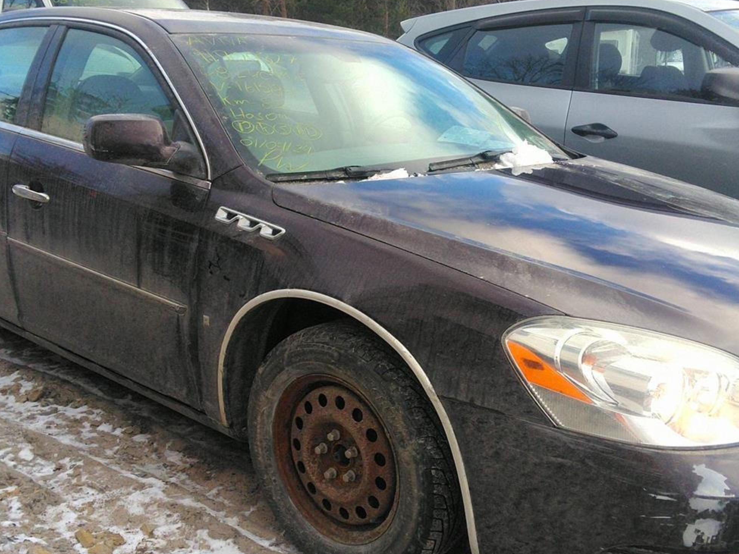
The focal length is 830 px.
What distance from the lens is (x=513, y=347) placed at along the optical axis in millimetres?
2016

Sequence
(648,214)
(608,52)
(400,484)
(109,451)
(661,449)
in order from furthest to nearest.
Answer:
(608,52)
(109,451)
(648,214)
(400,484)
(661,449)

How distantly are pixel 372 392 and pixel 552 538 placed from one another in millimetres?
600

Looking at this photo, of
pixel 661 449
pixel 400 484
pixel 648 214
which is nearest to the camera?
pixel 661 449

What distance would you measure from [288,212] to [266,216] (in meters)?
0.08

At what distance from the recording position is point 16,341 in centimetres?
443

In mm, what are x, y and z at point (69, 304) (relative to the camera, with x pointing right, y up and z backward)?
(-1187, -111, -3292)

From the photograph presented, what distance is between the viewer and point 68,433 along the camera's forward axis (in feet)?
11.2

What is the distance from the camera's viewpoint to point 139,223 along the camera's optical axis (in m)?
2.95

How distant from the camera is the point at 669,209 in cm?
274

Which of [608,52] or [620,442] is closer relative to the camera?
[620,442]

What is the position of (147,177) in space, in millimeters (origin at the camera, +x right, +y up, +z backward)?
(-787, 351, -2956)

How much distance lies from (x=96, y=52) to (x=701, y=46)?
129 inches

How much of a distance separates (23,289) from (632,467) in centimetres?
267

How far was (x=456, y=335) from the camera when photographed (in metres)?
2.10

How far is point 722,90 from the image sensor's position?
14.1 ft

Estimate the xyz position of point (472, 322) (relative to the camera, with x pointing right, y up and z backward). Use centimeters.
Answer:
(26, -12, -208)

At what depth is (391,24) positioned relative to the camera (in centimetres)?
3298

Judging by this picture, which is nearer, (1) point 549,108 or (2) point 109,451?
(2) point 109,451

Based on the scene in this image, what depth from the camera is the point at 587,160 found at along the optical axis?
3479 millimetres

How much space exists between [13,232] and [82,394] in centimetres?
80

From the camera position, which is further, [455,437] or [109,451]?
[109,451]

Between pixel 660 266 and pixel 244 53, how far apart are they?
1739 mm
